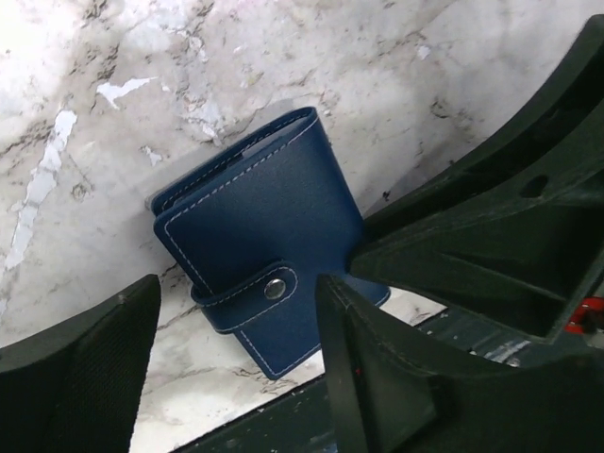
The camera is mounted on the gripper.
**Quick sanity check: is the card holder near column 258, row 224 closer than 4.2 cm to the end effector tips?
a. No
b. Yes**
b. Yes

